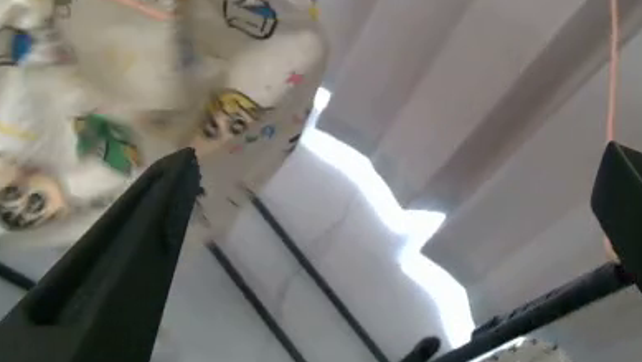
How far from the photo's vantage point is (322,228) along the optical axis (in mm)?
1242

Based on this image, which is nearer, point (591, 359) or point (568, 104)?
point (568, 104)

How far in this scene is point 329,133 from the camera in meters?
1.360

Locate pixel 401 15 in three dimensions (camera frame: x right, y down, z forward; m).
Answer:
(0.164, -0.334, 1.066)

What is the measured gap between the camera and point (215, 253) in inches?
45.74

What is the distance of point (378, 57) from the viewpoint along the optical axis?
1171mm

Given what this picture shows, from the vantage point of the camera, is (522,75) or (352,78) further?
(352,78)

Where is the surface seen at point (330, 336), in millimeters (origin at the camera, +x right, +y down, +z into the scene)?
(23, 325, 1134)

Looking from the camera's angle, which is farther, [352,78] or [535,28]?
[352,78]

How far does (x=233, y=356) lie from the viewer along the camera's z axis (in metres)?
1.067

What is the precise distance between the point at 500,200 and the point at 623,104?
337mm

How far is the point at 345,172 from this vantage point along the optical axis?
1.323 metres

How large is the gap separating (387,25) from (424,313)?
63.9 centimetres

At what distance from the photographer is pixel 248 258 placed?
1168 mm

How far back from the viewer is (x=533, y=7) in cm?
83.5

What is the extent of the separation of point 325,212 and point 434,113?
0.346 meters

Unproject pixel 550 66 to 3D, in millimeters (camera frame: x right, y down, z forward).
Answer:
(380, -189, 857)

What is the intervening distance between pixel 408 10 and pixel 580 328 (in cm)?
75.6

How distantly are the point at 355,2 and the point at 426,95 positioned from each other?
0.864ft

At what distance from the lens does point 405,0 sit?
3.437 feet

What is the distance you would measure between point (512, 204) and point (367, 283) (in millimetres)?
369
